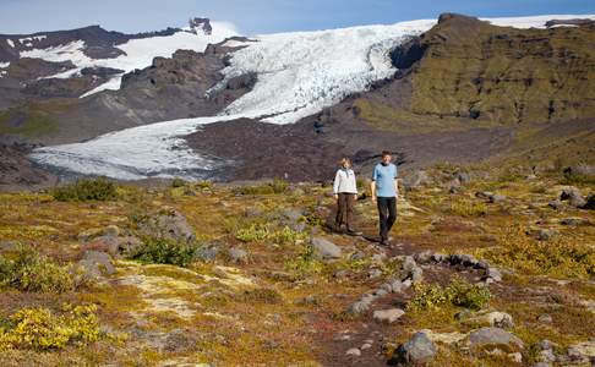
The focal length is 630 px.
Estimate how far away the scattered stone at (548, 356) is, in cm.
945.3
